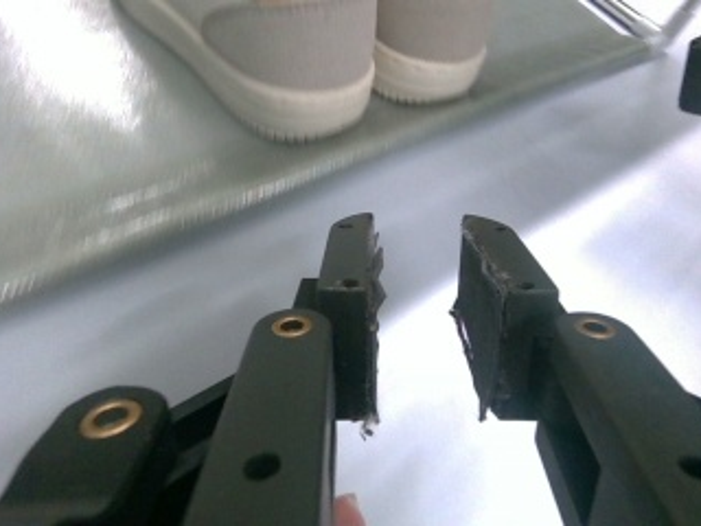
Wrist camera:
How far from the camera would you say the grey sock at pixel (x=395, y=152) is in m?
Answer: No grey sock in this image
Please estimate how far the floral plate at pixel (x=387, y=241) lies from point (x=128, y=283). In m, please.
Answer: Not found
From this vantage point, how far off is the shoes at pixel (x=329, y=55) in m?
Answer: 0.165m
